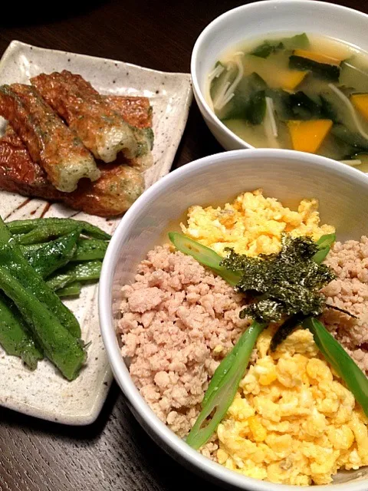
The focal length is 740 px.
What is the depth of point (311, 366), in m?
0.274
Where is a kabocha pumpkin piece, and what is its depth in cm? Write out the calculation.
Pixel: (317, 57)
Edges: (293, 51), (340, 62)
Span in pixels = sqrt((340 - 293)^2 + (62 - 51)^2) = 48 px
Physical span ≈ 2.9 cm
Depth = focal length * physical span / span in pixels = 740 * 2.9 / 48 = 44.7 cm
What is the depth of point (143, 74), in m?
0.464
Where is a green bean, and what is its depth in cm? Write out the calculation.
Pixel: (223, 387)
Edges: (192, 446), (255, 322)
Span in pixels = sqrt((255 - 192)^2 + (446 - 322)^2) = 139 px
Physical span ≈ 5.1 cm
Depth = focal length * physical span / span in pixels = 740 * 5.1 / 139 = 27.2 cm
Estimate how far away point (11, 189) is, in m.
0.412
